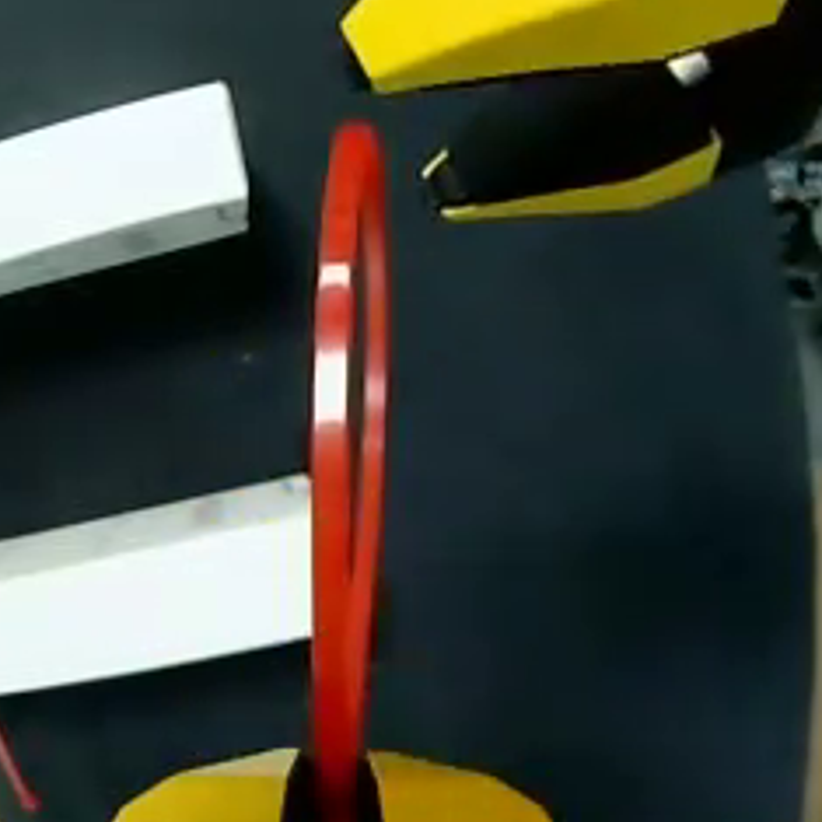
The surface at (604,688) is 0.0cm above the table.
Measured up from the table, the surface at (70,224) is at 11.0cm.
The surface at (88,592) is 11.1cm above the table.
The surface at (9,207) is 11.0cm above the table.
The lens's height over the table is 46.1cm.
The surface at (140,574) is 11.1cm above the table.
